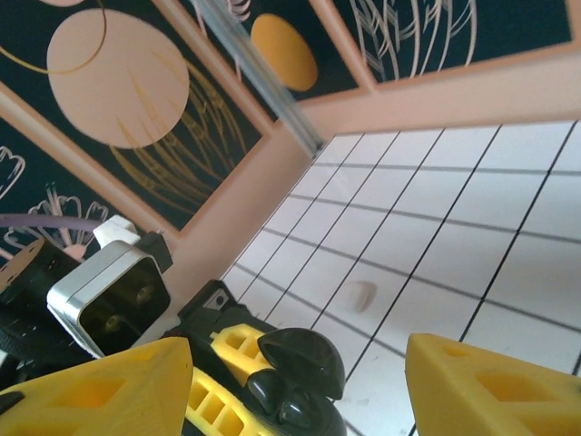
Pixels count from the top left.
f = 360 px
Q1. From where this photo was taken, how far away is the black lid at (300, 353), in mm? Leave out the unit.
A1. 144

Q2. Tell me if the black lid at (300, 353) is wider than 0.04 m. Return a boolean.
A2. False

